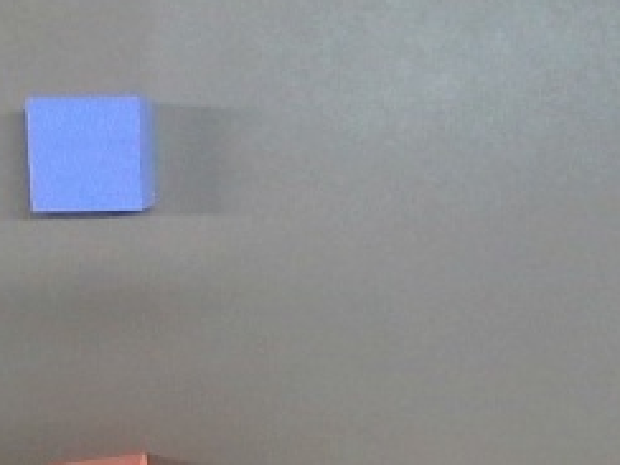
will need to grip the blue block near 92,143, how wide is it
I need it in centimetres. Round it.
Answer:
7
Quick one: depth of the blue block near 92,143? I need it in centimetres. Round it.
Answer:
52
